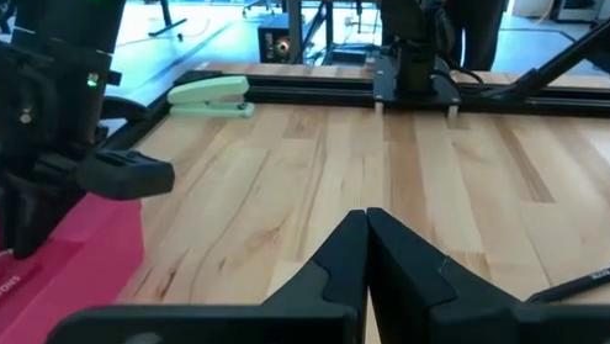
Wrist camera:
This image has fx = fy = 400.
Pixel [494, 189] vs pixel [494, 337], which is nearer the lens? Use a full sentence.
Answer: In this photo, of pixel [494, 189] and pixel [494, 337], the one closer to the camera is pixel [494, 337].
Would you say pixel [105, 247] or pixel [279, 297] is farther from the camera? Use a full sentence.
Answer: Of pixel [105, 247] and pixel [279, 297], the more remote from the camera is pixel [105, 247].
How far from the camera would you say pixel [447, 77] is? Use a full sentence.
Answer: From where the picture was taken, pixel [447, 77] is about 23.8in away.
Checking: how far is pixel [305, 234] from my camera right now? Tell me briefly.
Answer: The distance between the lens and pixel [305, 234] is 14.4in.
